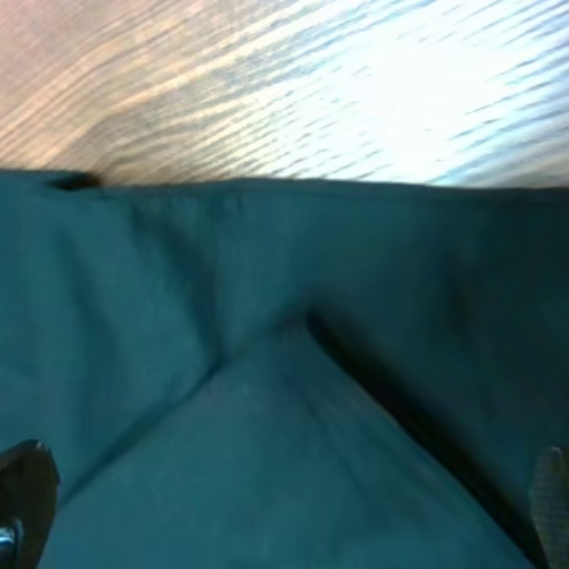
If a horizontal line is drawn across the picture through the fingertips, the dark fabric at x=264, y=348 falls above it.
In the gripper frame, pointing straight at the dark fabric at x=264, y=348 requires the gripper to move down.
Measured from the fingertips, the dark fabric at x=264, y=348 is 11.4 cm away.
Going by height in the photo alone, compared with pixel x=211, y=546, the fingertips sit higher.
